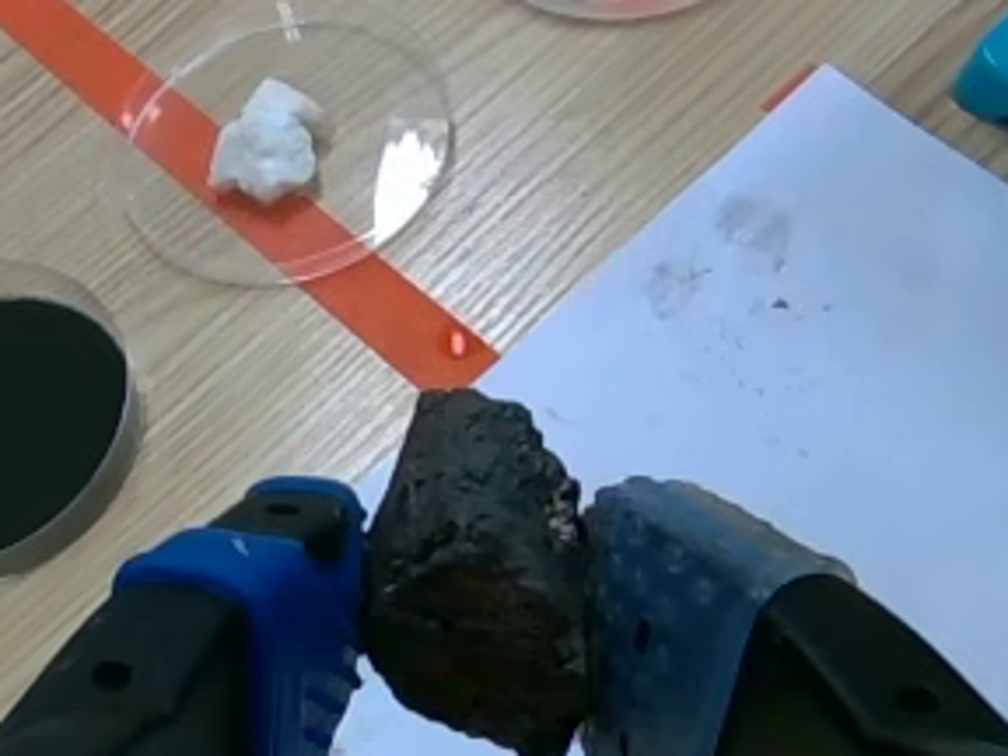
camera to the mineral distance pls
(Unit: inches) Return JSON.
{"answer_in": 5}
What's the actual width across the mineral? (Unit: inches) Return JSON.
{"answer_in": 1}
